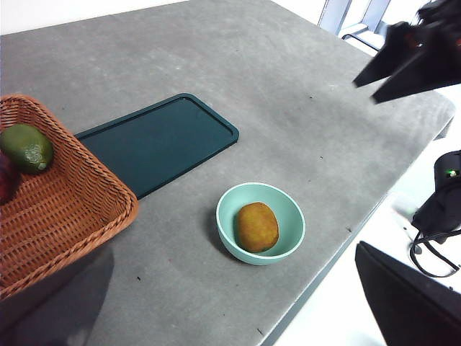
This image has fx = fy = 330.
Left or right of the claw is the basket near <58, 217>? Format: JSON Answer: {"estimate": "left"}
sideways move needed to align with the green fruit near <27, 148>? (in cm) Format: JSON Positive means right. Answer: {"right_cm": -27.1}
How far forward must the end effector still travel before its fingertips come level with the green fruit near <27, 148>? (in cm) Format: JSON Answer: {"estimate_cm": 30.5}
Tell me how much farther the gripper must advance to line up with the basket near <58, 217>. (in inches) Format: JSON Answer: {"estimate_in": 10.7}
